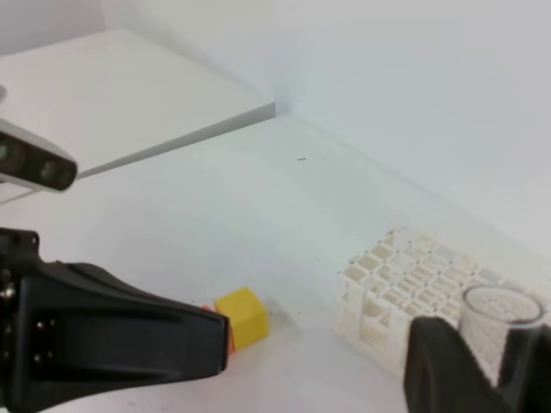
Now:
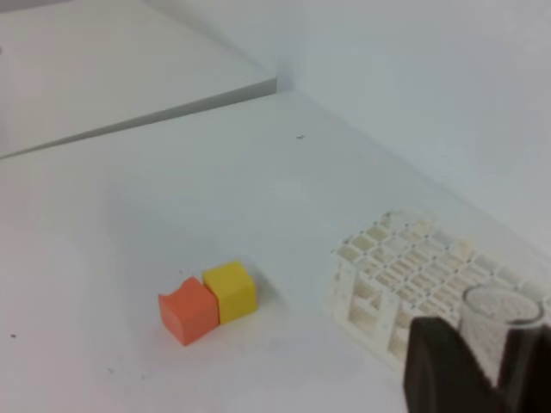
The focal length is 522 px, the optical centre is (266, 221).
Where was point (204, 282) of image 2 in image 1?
[216, 310]
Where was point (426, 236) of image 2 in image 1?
[430, 251]
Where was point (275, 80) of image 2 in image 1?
[273, 104]
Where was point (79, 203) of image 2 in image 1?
[90, 239]
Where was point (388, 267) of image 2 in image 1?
[395, 284]
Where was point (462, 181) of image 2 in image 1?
[462, 193]
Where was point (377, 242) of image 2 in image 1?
[382, 260]
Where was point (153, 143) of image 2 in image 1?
[158, 175]
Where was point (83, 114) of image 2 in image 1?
[89, 150]
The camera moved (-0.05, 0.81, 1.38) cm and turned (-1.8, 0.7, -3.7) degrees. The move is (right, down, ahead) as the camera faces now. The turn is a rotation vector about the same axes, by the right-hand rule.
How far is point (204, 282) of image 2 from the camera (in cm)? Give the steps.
Same point in image 1: (216, 310)
Lens distortion: small
Without the rotation = (216, 310) rotated by (1.8, -0.7, 3.7) degrees = (205, 290)
Disparity in y = 290 - 282 = 8 px, too small to triangulate
Depth by eye ~ 44.2 cm
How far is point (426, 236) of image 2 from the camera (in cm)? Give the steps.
Same point in image 1: (430, 251)
Lens distortion: small
Without the rotation = (430, 251) rotated by (1.8, -0.7, 3.7) degrees = (421, 245)
Disparity in y = 245 - 236 = 9 px, too small to triangulate
Depth by eye ~ 44.0 cm
